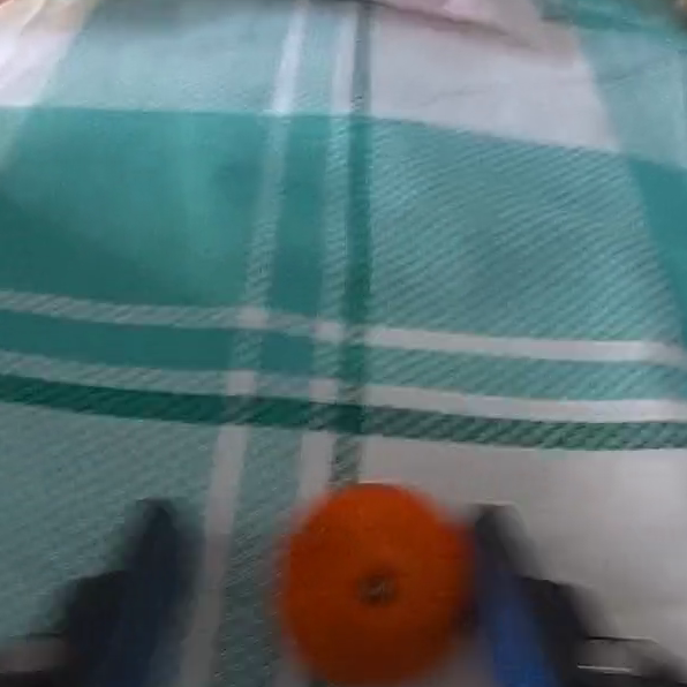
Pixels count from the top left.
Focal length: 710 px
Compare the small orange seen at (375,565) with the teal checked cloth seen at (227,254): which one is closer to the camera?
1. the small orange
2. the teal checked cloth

1. the small orange

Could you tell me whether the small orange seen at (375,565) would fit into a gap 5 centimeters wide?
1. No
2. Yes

2. Yes

